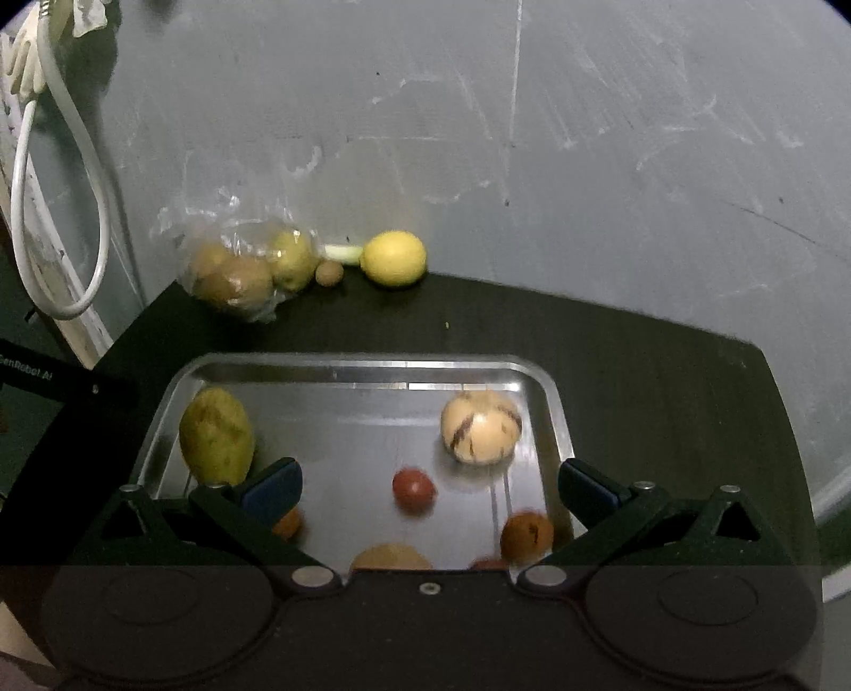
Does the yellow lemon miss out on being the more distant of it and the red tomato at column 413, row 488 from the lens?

No

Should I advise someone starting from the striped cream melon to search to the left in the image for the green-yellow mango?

Yes

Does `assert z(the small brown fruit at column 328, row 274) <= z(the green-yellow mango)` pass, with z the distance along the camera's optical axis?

No

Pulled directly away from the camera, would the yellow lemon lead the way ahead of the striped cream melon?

Yes

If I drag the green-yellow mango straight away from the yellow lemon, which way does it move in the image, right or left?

Left

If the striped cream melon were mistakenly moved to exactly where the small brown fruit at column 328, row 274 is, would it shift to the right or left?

Left

